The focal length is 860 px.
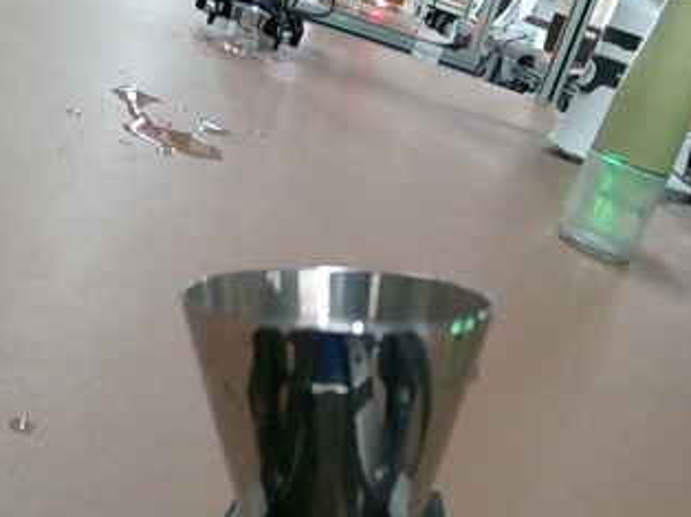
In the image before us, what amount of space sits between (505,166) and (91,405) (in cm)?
74.1

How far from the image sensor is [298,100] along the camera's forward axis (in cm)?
94.3

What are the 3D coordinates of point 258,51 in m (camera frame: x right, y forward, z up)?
(-0.118, 1.172, 0.284)

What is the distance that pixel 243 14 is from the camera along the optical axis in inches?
46.63

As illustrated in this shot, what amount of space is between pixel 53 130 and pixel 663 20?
48.2 cm

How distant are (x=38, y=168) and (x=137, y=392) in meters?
0.228

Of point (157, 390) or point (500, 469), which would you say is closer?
point (157, 390)

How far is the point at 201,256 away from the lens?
452 mm

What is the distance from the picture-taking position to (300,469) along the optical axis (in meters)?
0.118

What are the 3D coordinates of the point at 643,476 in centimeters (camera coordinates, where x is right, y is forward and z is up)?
(13.4, 37.7, -9.8)

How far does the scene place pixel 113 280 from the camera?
39.2 centimetres

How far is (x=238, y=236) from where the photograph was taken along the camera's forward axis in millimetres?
498

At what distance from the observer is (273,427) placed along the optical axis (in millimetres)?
117

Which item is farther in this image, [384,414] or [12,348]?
[12,348]

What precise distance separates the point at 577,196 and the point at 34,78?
45.8 centimetres

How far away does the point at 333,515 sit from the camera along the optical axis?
12.1 centimetres

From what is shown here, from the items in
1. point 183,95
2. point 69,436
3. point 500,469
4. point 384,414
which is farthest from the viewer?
point 183,95

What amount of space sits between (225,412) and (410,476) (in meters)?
0.028

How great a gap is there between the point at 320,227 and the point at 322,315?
0.415 metres

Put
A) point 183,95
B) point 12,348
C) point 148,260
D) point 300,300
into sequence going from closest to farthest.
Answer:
1. point 300,300
2. point 12,348
3. point 148,260
4. point 183,95

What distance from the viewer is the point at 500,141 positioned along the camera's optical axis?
1.139 metres

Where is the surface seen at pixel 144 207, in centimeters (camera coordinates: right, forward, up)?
(-11.4, 49.0, 2.9)

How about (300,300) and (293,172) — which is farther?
(293,172)
